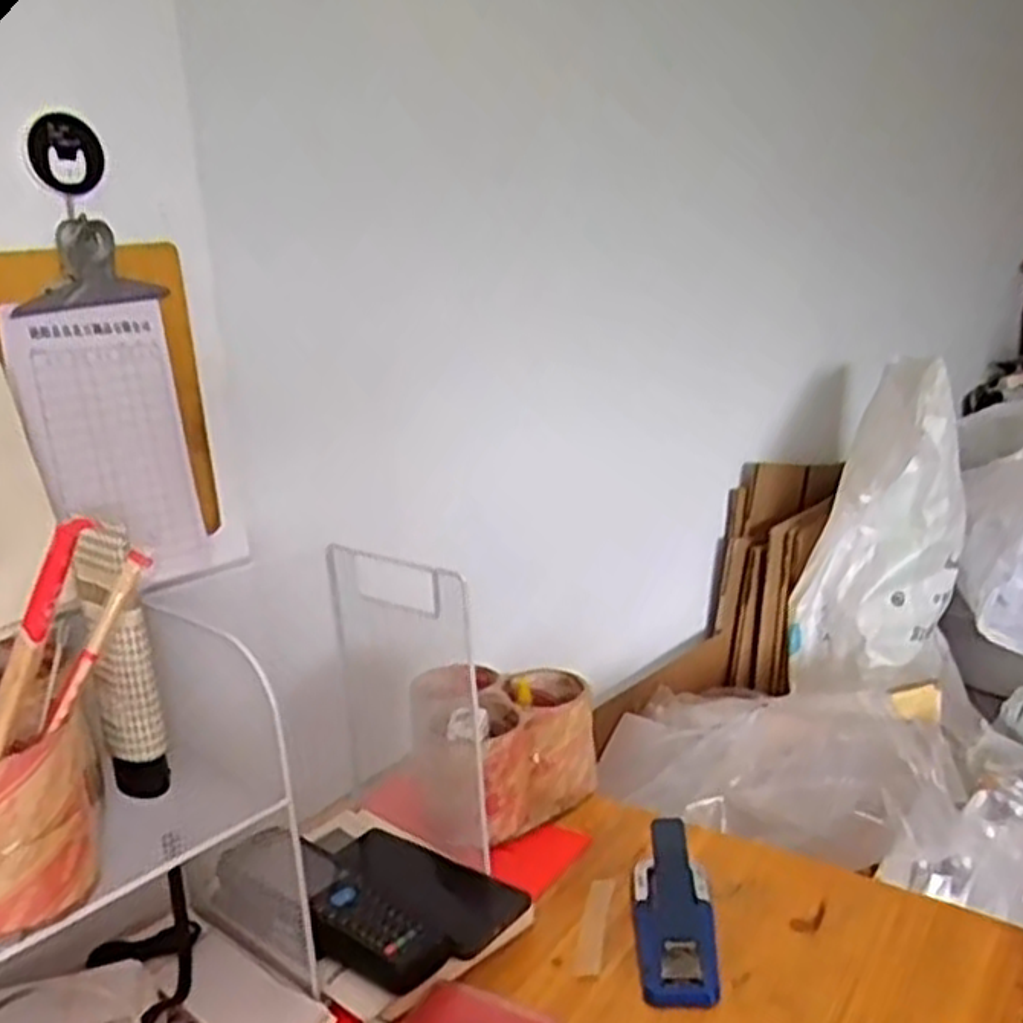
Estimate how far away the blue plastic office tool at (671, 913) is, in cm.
66.1
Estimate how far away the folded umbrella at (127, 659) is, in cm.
57.3
